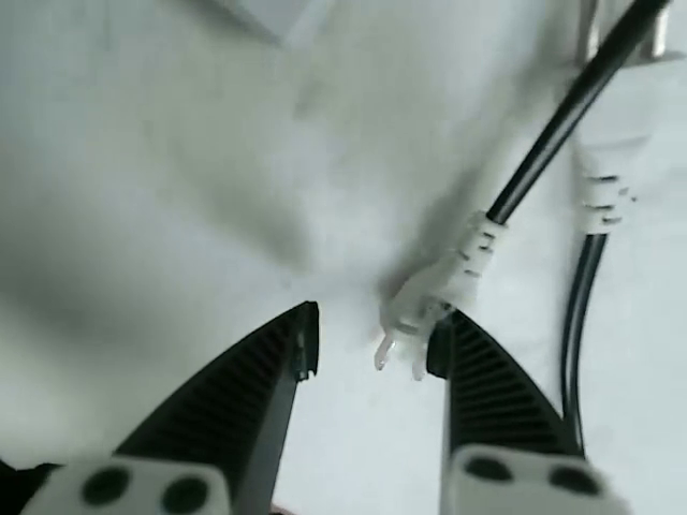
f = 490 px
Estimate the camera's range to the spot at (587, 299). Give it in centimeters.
13.0 cm.
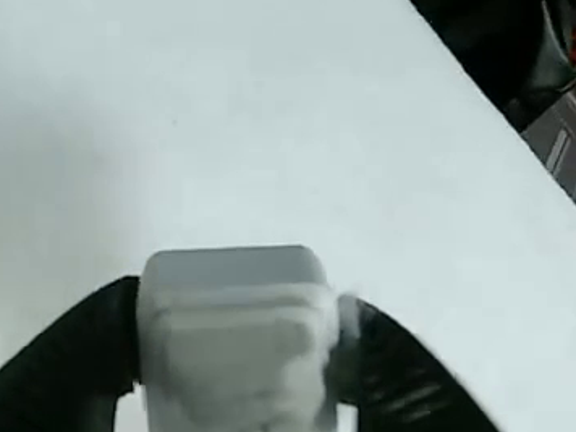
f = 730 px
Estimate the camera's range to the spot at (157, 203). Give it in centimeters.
20.7 cm.
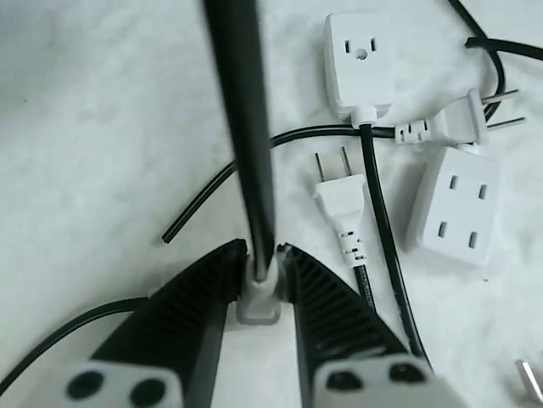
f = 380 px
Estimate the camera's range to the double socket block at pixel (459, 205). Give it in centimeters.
16.0 cm.
